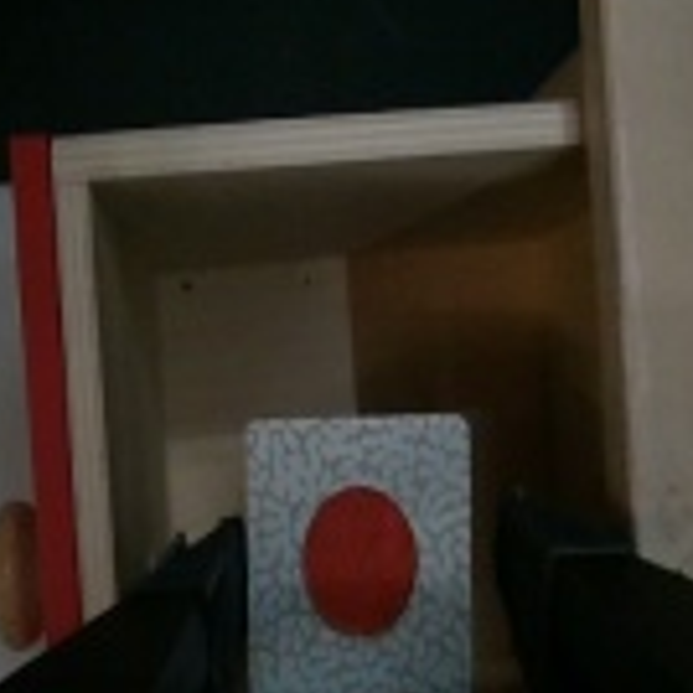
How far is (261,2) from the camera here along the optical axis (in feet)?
0.785

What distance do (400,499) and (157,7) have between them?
0.517 feet

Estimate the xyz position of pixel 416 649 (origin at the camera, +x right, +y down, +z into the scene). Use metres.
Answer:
(0.010, 0.034, 0.118)

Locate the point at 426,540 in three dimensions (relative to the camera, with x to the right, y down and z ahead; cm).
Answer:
(1.2, 2.2, 11.9)

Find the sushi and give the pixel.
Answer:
(359, 566)

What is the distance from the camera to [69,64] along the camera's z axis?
0.755 feet

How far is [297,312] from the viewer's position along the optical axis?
23.0cm

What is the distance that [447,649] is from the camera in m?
0.119

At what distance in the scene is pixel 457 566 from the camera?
119mm

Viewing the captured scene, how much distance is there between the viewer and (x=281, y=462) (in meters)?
0.120

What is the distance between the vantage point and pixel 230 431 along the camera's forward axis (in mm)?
226

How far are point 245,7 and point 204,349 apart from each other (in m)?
0.075

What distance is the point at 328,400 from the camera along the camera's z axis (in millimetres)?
231

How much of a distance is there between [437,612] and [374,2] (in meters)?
0.164
